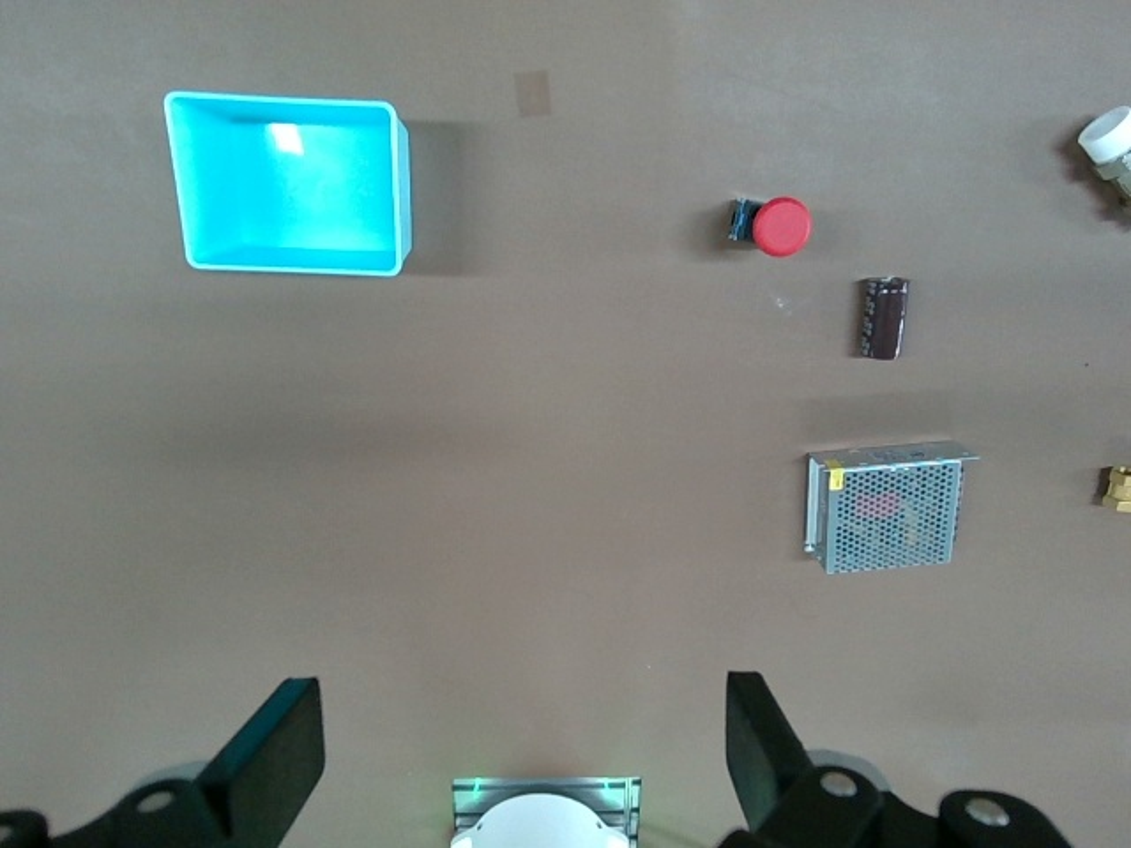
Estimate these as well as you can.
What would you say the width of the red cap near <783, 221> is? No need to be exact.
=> 4 cm.
